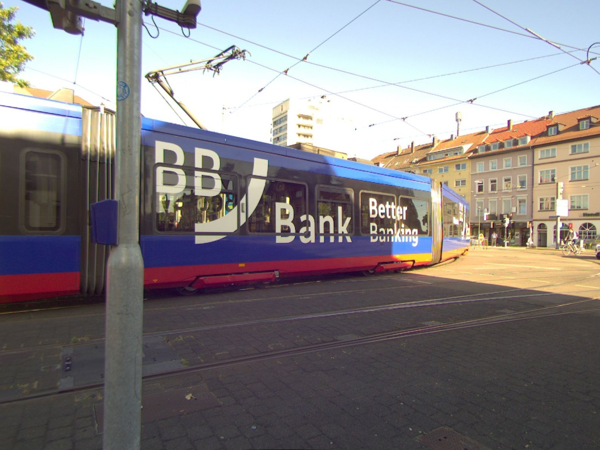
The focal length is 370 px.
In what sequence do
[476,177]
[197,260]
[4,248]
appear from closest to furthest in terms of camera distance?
[4,248]
[197,260]
[476,177]

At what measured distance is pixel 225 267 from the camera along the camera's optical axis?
7.61 metres

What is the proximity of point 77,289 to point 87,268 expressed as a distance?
0.34 metres

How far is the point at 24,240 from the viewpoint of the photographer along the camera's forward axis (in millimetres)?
5346

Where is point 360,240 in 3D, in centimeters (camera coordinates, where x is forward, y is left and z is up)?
(1070, -173, -43)

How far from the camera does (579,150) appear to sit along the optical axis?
2013 inches

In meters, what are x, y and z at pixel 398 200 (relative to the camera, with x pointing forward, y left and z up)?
(12.16, -3.19, 0.75)

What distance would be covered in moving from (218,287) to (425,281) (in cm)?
549

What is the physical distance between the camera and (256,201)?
8.17 m

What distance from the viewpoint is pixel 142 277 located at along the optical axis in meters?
6.60

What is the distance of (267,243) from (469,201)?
63.6m

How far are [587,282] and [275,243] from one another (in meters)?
8.64

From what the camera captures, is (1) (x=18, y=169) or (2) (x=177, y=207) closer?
(1) (x=18, y=169)

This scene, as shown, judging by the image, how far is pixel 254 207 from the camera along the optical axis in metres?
8.08

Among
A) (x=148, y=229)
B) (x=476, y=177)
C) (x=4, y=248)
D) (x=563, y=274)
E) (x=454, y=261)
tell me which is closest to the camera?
(x=4, y=248)

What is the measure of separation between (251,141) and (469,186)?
6400 centimetres

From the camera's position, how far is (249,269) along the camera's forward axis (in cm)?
811

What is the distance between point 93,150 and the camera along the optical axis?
5925 mm

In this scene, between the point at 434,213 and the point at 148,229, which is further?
the point at 434,213

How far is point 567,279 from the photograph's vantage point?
10980 mm

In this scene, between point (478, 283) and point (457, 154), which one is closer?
point (478, 283)

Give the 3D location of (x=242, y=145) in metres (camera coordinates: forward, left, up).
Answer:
(7.97, 1.26, 1.65)

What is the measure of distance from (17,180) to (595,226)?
61.4m
